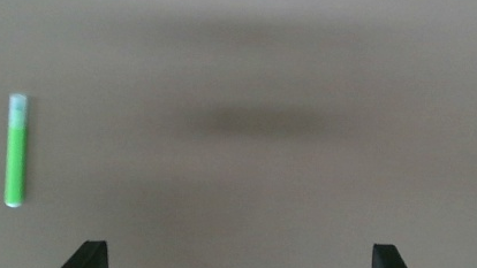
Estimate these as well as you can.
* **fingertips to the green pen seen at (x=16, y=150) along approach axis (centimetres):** 33
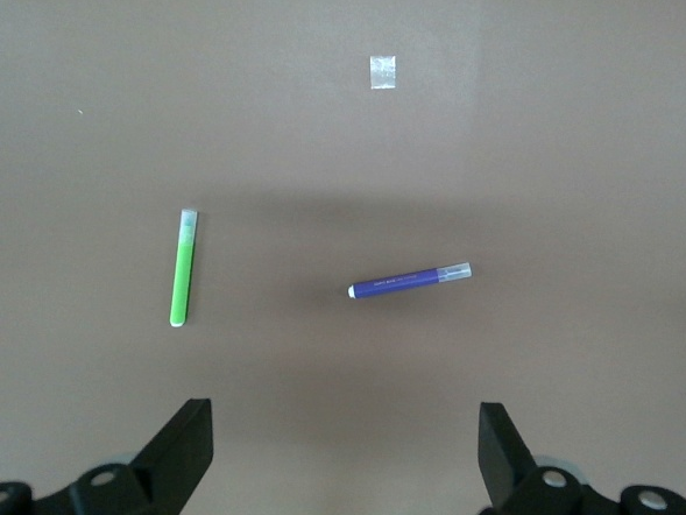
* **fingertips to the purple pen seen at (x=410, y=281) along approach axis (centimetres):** 32
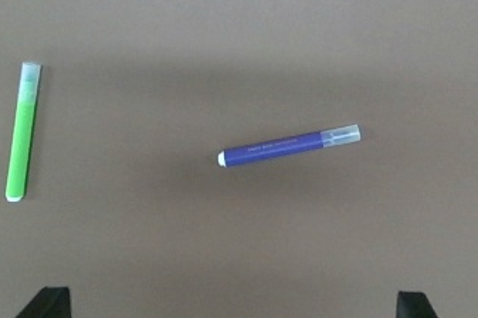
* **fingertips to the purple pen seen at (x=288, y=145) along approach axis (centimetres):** 35
